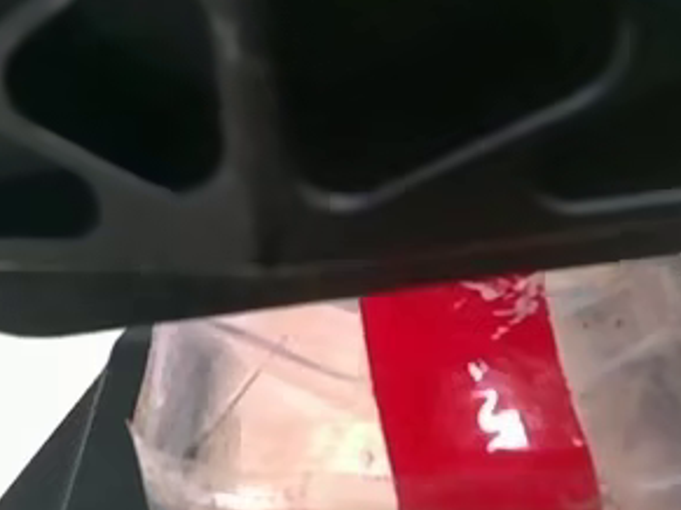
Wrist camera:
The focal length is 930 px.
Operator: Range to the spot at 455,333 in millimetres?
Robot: Approx. 62 millimeters
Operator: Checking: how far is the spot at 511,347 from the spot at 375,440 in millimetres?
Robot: Approx. 11 millimeters
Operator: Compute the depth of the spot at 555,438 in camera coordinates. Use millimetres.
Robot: Approx. 59 millimeters
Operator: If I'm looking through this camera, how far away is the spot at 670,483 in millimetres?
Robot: Approx. 58 millimeters
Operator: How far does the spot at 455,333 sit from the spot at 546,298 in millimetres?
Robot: Approx. 7 millimeters
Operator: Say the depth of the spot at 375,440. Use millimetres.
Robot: Approx. 59 millimeters
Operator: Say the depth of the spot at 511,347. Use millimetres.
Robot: Approx. 61 millimeters
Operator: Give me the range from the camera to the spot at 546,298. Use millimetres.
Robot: Approx. 63 millimeters
